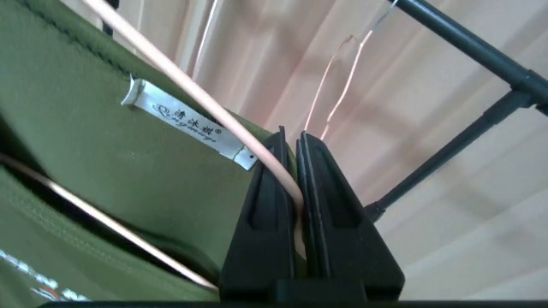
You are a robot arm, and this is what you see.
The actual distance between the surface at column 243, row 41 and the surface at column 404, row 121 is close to 44.9 centimeters.
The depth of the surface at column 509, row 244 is 77.2 centimeters.
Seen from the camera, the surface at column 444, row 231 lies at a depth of 85.0 centimeters.
